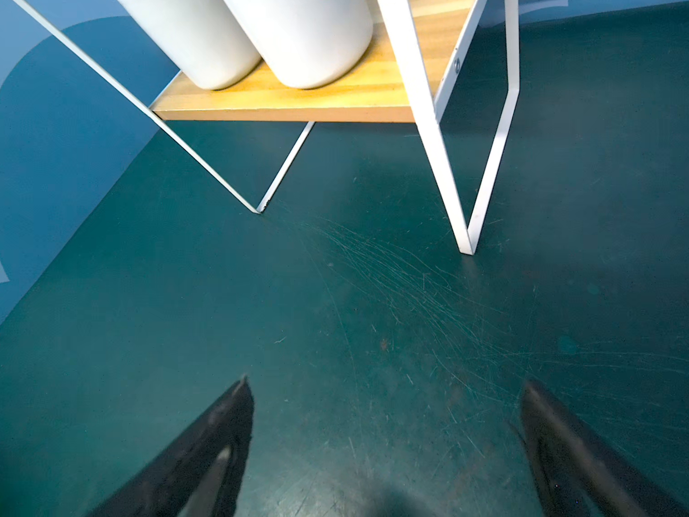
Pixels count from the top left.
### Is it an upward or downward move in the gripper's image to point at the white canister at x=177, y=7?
up

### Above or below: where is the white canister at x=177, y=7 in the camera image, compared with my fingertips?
Above.

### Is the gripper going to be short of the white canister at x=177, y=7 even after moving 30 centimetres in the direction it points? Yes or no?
No.

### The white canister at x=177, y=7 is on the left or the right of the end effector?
left

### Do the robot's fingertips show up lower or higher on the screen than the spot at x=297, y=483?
Higher.

